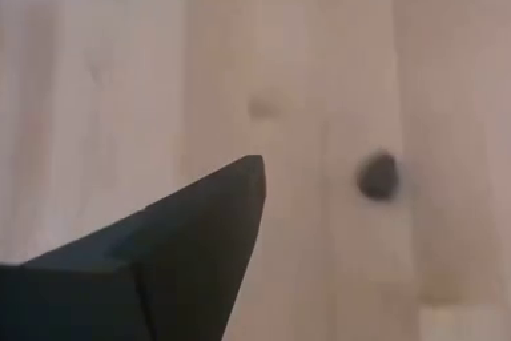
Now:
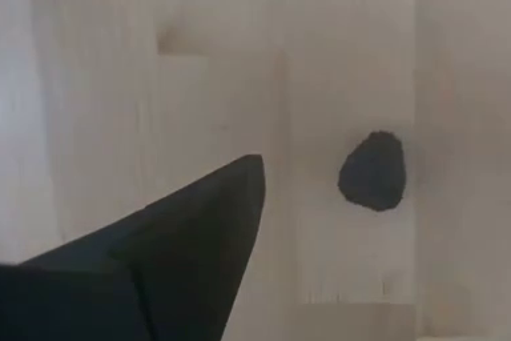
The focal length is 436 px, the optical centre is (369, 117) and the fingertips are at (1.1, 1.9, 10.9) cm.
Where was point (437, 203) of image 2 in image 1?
[425, 200]
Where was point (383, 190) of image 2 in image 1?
[384, 189]
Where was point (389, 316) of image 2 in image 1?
[397, 289]
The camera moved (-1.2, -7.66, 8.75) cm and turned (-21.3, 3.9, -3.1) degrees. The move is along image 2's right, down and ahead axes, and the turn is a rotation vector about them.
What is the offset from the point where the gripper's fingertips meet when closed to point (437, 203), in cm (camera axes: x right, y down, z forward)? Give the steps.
In image 1: (425, 200)
Lens distortion: small
Corrected for the turn = (425, 200) rotated by (21.3, -3.9, 3.1) degrees = (395, 38)
Shift in y = 38 - 203 = -165 px
Pixels from centre = 38 - 117 = -79 px
Depth = (focal length * move down - pixels from centre * move ahead) / shift = (436 * (-7.66) - (-79) * 8.75) / (-165) = (-3339.76 - (-691.25)) / (-165) = -2648.51 / (-165) = 16.1 cm
Right of the camera = (x - centre x) * depth / focal length = (437 - 369) * 16.1 / 436 = 2.5 cm
Down from the camera = (y - centre y) * depth / focal length = (203 - 117) * 16.1 / 436 = 3.2 cm
Offset = (right, down, depth) - fingertips = (2.5, 3.2, 16.1) - (1.1, 1.9, 10.9) = (1.4, 1.3, 5.2) cm
Would the fingertips close on that exact spot? no
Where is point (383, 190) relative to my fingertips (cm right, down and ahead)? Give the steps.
In image 1: (384, 189)
Lens distortion: small
Corrected for the turn = (384, 189) rotated by (21.3, -3.9, 3.1) degrees = (354, 25)
Shift in y = 25 - 190 = -165 px
Pixels from centre = 25 - 117 = -92 px
Depth = (focal length * move down - pixels from centre * move ahead) / shift = (436 * (-7.66) - (-92) * 8.75) / (-165) = (-3339.76 - (-805)) / (-165) = -2534.76 / (-165) = 15.4 cm
Right of the camera = (x - centre x) * depth / focal length = (383 - 369) * 15.4 / 436 = 0.5 cm
Down from the camera = (y - centre y) * depth / focal length = (190 - 117) * 15.4 / 436 = 2.6 cm
Offset = (right, down, depth) - fingertips = (0.5, 2.6, 15.4) - (1.1, 1.9, 10.9) = (-0.6, 0.7, 4.5) cm
Would the fingertips close on that exact spot? no
